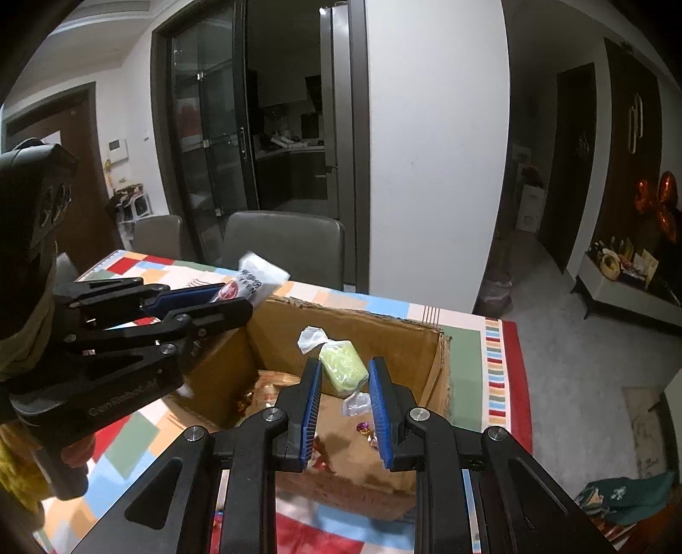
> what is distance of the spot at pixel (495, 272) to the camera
1465 mm.
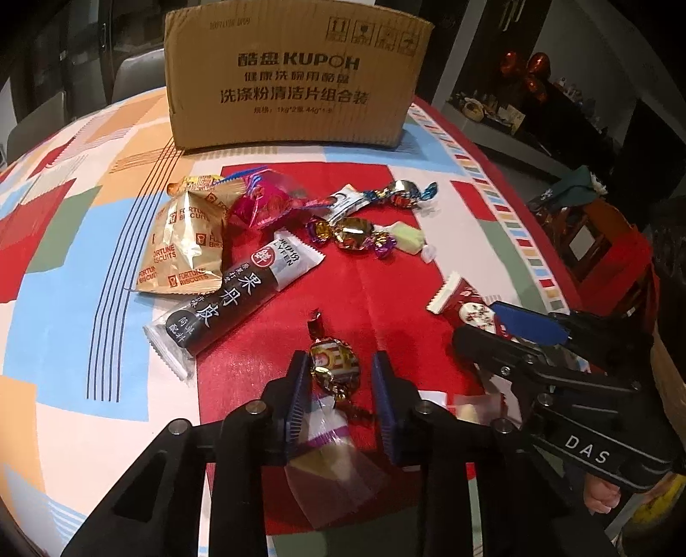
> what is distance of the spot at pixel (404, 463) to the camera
65 mm.
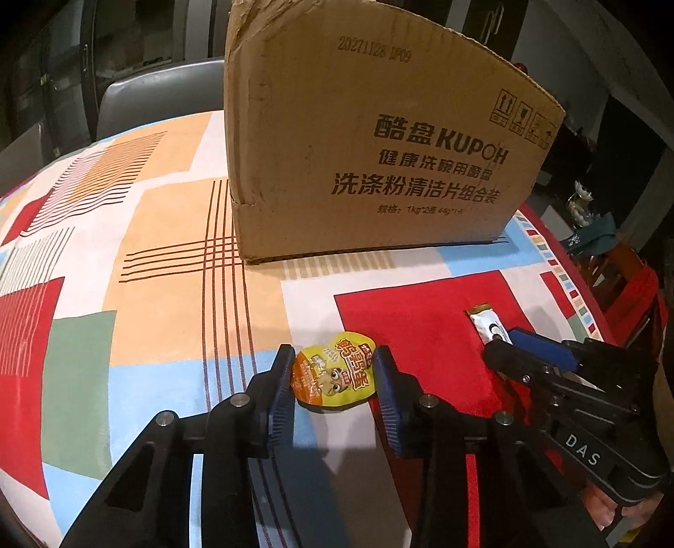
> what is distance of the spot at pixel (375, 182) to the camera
132 mm.
